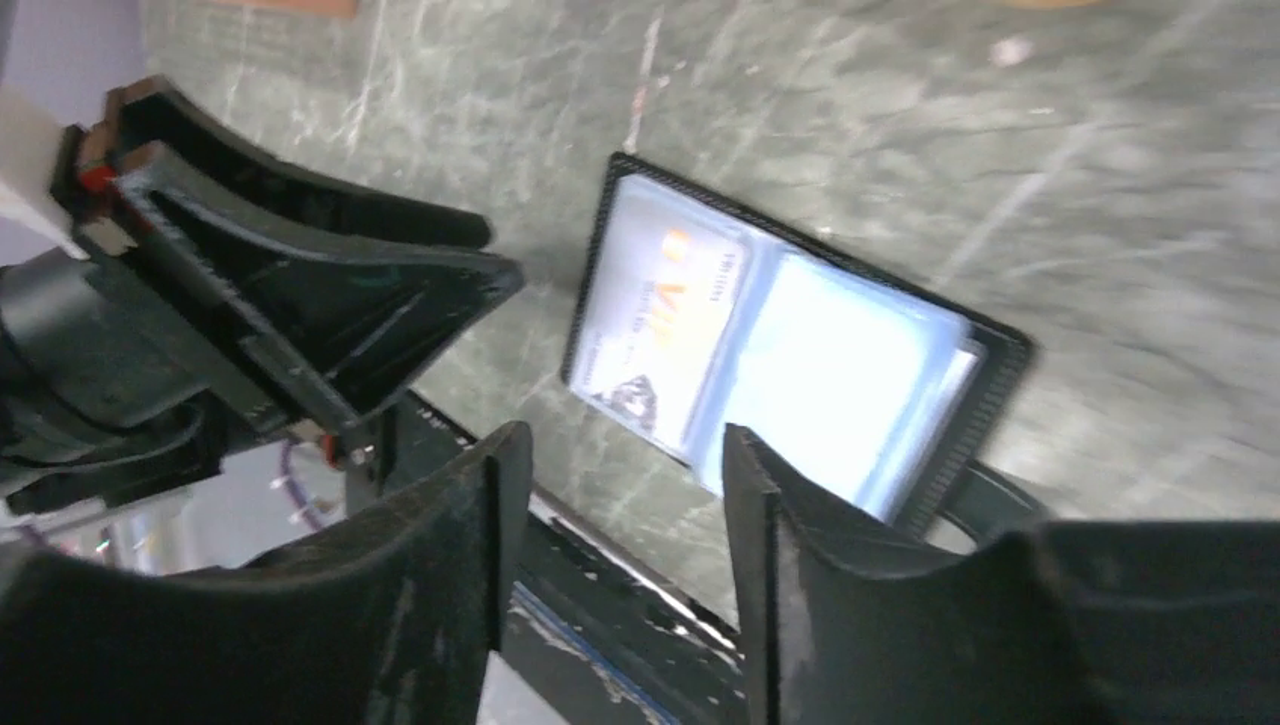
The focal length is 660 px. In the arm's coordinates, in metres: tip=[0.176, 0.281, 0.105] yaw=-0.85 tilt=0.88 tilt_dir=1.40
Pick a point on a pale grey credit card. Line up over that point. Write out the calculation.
Pale grey credit card: at (669, 265)
Spot straight below the gripper: (793, 368)
Gap right in the picture ≈ -0.051 m
Gap up in the picture ≈ 0.031 m
Picture right, in the arm's axes = (cos(yaw), sin(yaw)) = (cos(-0.85), sin(-0.85)) = (0.660, -0.751)
Picture up, in the arm's axes = (-sin(yaw), cos(yaw)) = (0.751, 0.660)
Move = gap right · picture right + gap up · picture up = -0.051 · (0.660, -0.751) + 0.031 · (0.751, 0.660) = (-0.010, 0.059) m
Goal = tip + move = (0.176, 0.281) + (-0.010, 0.059) = (0.166, 0.340) m
Length of the move = √((-0.010)² + 0.059²) = 0.060 m
Lined up before the move (within 0.02 m)? 0.060 ≥ 0.02, so no
